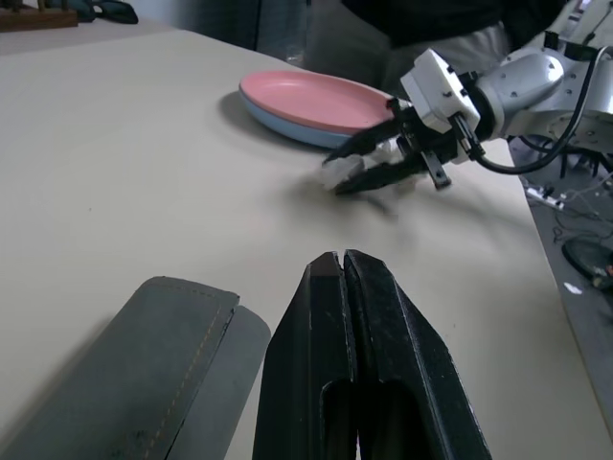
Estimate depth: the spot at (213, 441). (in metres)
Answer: About 0.129 m from the camera.
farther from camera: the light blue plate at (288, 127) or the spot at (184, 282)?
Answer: The light blue plate at (288, 127) is further.
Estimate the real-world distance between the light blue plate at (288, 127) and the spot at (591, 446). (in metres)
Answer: Close to 0.335 m.
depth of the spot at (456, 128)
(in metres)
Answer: It's about 0.268 m away.
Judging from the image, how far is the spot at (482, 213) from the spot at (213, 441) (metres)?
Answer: Roughly 0.321 m in a straight line.
